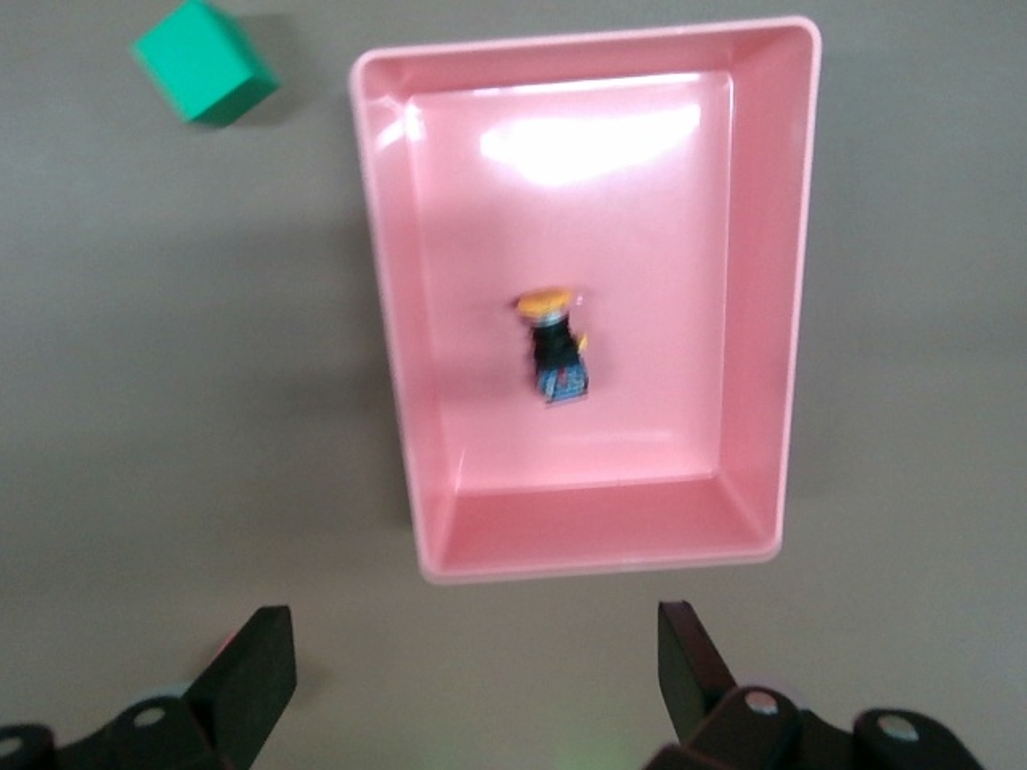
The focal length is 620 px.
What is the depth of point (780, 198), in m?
0.361
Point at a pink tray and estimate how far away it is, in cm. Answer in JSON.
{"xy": [621, 167], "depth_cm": 42.2}
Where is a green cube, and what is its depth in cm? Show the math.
Pixel: (198, 56)
Endpoints: (165, 96), (245, 34)
Size in the image = √((245 - 165)² + (96 - 34)²) = 101 px
True size ≈ 6.4 cm
Distance = focal length × true size / size in the image = 620 × 6.4 / 101 = 39.3 cm
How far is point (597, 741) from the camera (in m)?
0.605
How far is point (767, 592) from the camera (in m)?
0.545
